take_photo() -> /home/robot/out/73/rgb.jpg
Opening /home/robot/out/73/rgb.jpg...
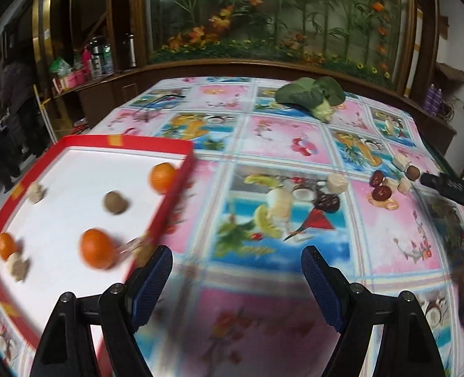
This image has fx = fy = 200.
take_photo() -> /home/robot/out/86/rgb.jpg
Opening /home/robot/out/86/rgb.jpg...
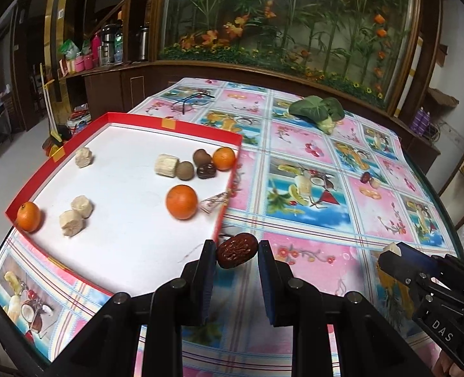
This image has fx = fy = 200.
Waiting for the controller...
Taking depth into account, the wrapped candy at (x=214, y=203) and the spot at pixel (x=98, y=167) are 17.5 cm apart.
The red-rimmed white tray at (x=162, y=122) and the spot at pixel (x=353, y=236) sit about 32.7 cm from each other.
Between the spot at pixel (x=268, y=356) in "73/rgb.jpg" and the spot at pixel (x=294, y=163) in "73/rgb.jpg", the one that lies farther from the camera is the spot at pixel (x=294, y=163) in "73/rgb.jpg".
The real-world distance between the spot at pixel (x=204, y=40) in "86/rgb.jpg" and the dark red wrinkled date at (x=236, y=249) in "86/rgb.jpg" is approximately 137.7 cm.
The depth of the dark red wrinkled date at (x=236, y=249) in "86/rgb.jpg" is 11.5 cm.
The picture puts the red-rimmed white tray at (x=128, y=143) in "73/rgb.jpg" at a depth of 23.5 cm.
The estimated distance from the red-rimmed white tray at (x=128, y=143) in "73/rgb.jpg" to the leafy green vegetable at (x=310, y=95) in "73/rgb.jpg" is 32.0 cm.
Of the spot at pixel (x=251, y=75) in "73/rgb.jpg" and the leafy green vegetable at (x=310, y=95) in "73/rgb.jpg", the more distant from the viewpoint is the spot at pixel (x=251, y=75) in "73/rgb.jpg".
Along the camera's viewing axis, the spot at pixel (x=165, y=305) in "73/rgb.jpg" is 12.0 cm out.
